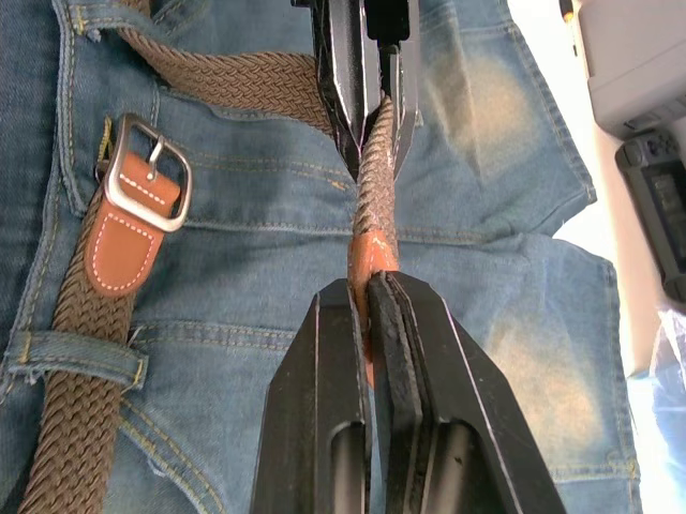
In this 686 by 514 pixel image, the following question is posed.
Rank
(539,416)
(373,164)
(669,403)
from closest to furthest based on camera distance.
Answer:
(373,164), (539,416), (669,403)

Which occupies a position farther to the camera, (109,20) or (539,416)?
(539,416)

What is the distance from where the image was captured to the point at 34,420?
14.8 centimetres

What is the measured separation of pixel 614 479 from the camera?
1.126 feet

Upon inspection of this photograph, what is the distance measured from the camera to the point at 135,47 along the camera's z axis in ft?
0.633

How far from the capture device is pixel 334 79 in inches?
4.94

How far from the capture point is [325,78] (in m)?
0.129

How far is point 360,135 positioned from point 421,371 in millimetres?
86

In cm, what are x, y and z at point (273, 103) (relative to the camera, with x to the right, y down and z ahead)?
(-2.9, -6.3, 17.6)

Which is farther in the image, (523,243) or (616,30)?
(616,30)

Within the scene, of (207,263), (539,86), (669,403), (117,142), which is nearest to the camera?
(117,142)

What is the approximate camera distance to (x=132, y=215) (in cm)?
17.7

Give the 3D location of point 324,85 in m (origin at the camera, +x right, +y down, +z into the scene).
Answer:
(-0.006, -0.052, 0.131)

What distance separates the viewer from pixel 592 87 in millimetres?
508

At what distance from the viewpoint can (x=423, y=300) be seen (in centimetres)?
7.7

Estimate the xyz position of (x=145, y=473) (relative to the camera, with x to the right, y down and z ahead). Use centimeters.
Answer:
(-8.2, 9.2, 17.5)

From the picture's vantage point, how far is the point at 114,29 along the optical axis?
0.192 metres

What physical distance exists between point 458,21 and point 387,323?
396mm

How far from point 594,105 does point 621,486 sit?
407 mm

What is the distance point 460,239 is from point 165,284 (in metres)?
0.203

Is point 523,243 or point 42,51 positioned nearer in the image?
point 42,51

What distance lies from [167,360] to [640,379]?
1.371ft
